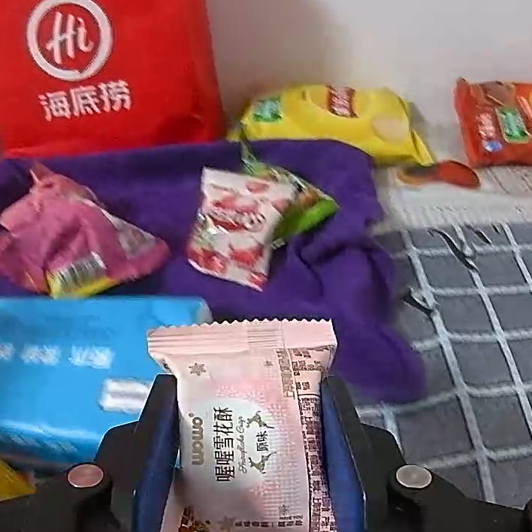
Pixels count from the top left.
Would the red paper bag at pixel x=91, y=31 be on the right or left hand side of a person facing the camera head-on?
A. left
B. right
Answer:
B
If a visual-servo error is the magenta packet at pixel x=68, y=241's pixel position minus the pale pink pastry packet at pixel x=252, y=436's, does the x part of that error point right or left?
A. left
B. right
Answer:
A
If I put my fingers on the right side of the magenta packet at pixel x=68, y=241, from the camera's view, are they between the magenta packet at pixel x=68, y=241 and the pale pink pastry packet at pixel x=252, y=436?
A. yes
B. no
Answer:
A
